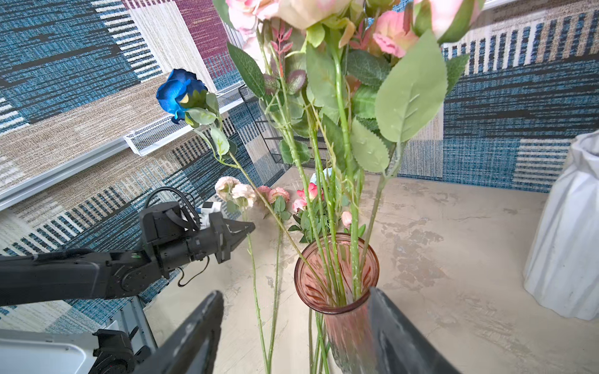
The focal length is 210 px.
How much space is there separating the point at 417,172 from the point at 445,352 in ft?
1.481

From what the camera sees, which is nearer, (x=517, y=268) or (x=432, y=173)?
(x=517, y=268)

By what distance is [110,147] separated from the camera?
1.867 ft

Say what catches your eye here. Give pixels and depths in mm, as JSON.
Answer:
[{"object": "vase", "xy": [337, 290], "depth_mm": 266}]

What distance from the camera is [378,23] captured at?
18.1cm

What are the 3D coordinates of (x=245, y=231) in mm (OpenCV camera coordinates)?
(-124, 106, 517)

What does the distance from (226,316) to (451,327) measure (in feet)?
1.492

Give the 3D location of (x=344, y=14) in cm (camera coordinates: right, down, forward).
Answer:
(3.8, -12.4, 16.4)

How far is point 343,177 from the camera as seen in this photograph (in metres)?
0.216

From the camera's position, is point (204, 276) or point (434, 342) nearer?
point (434, 342)

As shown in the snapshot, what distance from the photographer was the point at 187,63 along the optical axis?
0.695m

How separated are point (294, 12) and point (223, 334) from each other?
55.5 centimetres

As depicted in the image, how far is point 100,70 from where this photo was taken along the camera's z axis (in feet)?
1.817

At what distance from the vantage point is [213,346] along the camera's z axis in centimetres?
8.7

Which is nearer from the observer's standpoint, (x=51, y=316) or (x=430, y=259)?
(x=430, y=259)

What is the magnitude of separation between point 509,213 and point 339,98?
51.4cm

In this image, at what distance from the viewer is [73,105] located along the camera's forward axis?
52.7 cm

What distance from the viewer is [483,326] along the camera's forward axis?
327 mm
